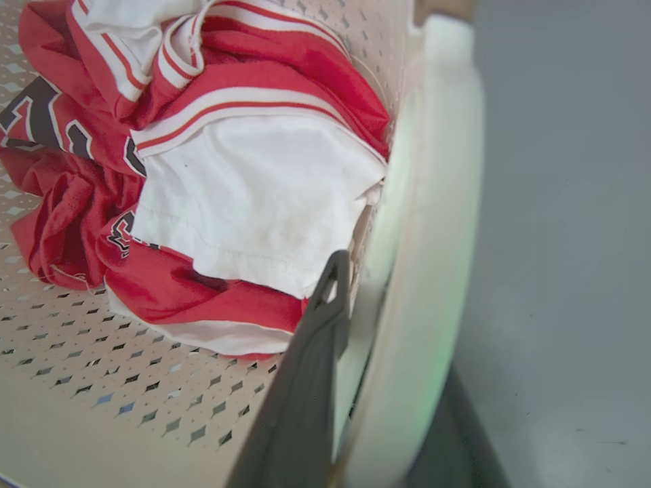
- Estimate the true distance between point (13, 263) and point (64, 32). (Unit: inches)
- 6.5 in.
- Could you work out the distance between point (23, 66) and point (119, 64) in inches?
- 3.8 in.
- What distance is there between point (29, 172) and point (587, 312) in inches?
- 16.3 in.
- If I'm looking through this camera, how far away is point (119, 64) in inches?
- 8.6 in.
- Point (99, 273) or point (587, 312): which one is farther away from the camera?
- Point (99, 273).
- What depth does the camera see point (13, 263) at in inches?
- 10.0 in.
